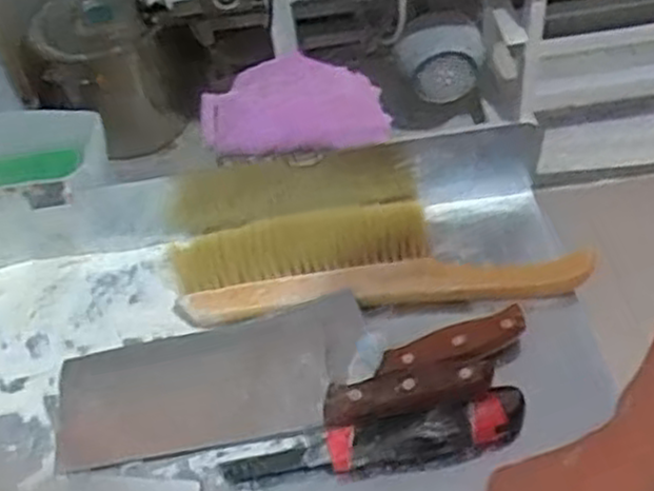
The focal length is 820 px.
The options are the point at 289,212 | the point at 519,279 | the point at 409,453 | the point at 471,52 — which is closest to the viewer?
the point at 409,453

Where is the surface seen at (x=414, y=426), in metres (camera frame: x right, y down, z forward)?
(0.063, 0.129, 0.592)

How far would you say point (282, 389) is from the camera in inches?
24.75

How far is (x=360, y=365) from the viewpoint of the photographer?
632 mm

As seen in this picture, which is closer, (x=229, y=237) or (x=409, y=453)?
(x=409, y=453)

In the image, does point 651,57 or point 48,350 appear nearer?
point 48,350

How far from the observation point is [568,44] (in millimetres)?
1736

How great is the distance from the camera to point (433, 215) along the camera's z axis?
0.741m

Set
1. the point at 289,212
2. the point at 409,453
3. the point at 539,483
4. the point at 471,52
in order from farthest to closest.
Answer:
1. the point at 471,52
2. the point at 289,212
3. the point at 409,453
4. the point at 539,483

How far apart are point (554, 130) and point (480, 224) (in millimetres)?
1352

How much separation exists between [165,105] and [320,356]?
4.792ft

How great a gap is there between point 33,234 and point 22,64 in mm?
1153

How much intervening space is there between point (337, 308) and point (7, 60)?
131.9 cm

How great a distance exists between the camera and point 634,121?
6.686 feet

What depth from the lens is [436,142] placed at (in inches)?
28.08

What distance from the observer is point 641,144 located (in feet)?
6.666

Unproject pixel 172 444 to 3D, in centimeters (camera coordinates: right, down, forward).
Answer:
(-11.3, 14.5, 61.1)

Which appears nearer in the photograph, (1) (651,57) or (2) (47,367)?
(2) (47,367)

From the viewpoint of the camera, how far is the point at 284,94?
684 millimetres

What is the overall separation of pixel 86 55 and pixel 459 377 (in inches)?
55.75

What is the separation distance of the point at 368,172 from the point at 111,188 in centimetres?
21.5

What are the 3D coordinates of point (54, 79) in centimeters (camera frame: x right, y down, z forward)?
(-59.8, -36.4, 179.4)

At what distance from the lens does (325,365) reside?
24.99 inches
